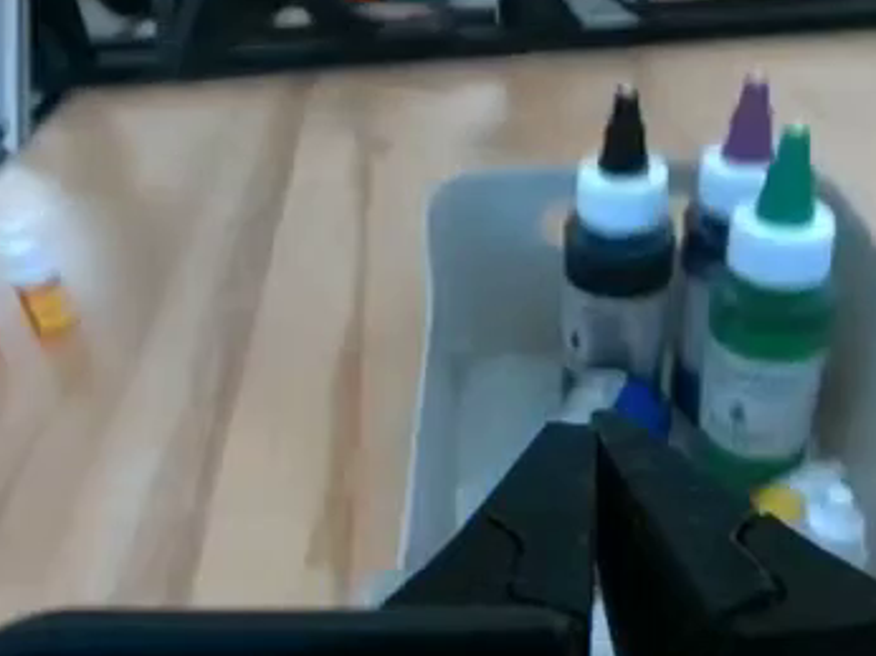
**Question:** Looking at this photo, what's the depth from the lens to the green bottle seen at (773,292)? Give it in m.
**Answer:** 0.21 m

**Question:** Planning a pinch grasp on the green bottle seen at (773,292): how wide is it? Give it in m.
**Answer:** 0.03 m

